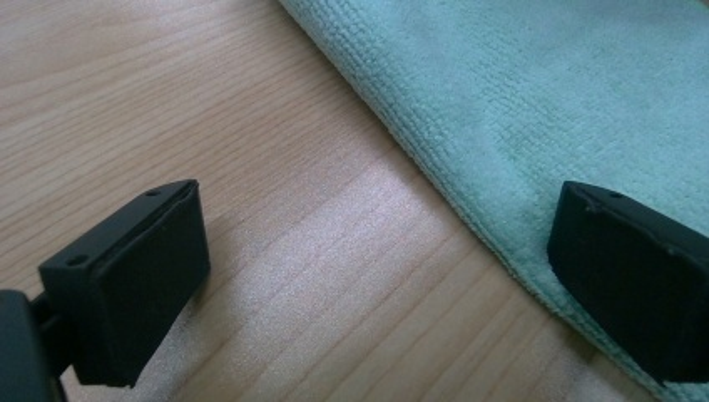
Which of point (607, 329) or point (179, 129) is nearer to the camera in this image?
point (607, 329)

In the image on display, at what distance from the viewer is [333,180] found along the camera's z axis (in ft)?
0.352

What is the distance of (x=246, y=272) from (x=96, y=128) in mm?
68

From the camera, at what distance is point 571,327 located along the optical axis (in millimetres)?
92

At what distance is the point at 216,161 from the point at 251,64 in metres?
0.039

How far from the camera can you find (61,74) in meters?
0.120

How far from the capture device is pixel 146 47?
126mm

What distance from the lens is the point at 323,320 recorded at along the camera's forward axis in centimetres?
9.2

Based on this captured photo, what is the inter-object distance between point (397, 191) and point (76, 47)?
122 mm

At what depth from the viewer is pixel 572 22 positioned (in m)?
0.121

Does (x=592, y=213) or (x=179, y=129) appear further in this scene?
(x=179, y=129)

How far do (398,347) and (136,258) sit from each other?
0.202 feet

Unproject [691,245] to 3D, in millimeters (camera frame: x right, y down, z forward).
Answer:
(56, 7, 60)

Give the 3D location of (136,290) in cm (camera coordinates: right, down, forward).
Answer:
(-3.8, 1.6, 6.3)

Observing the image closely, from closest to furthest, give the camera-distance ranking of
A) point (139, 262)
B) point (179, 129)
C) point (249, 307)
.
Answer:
point (139, 262) < point (249, 307) < point (179, 129)

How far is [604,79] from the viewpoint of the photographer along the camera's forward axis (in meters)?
0.111

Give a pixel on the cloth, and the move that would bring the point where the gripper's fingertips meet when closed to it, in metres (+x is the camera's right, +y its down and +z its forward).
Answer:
(542,101), offset (0.046, -0.037, -0.008)

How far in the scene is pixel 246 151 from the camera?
11.0 centimetres
